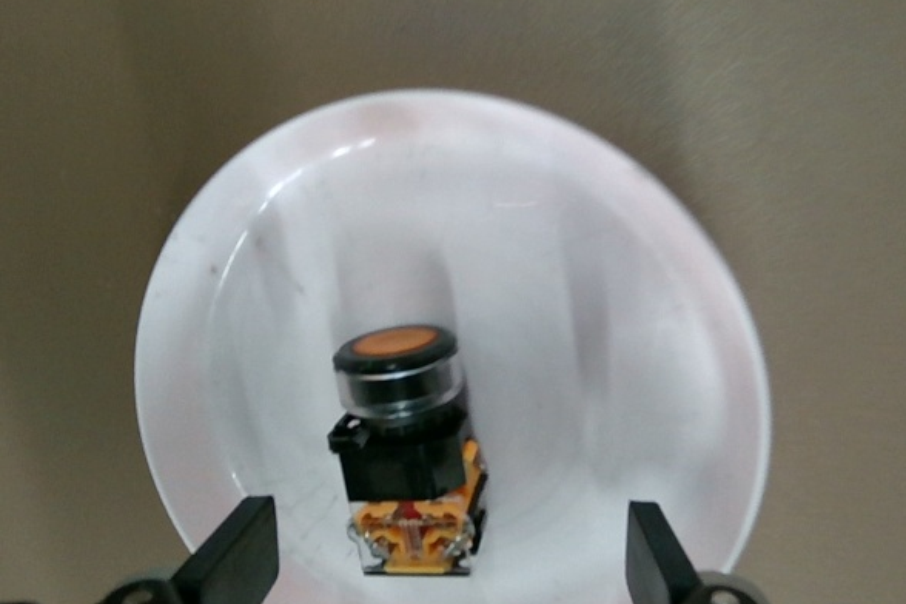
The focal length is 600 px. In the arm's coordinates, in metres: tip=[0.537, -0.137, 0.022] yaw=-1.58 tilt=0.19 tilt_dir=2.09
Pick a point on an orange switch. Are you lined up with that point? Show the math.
Orange switch: pixel (398, 452)
Where the gripper would land: (458, 512)
Gap right in the picture ≈ -0.015 m
Gap up in the picture ≈ 0.019 m
Picture right, in the arm's axes = (cos(yaw), sin(yaw)) = (cos(-1.58), sin(-1.58)) = (-0.009, -1.000)
Picture up, in the arm's axes = (-sin(yaw), cos(yaw)) = (1.000, -0.009)
Move = gap right * picture right + gap up * picture up = -0.015 * (-0.009, -1.000) + 0.019 * (1.000, -0.009) = (0.019, 0.015) m
Target = tip + move = (0.537, -0.137) + (0.019, 0.015) = (0.556, -0.122) m
Distance to move = sqrt(0.019^2 + 0.015^2) = 0.024 m
Lined up (within 0.02 m)? 0.024 >= 0.02, so no
